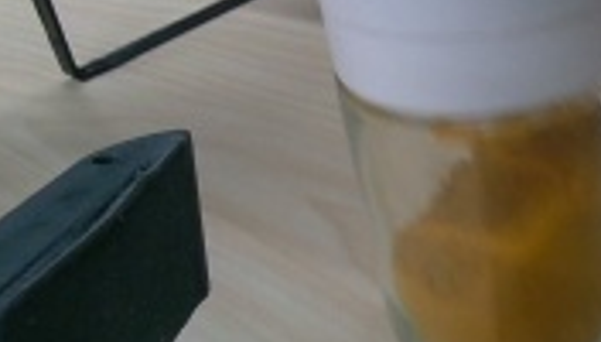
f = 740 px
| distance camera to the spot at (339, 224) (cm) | 21.4 |
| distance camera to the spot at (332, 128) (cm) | 25.7 |
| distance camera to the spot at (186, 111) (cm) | 28.9 |
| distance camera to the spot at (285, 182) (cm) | 23.6 |
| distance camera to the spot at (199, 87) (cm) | 30.3 |
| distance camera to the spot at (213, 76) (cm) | 30.9 |
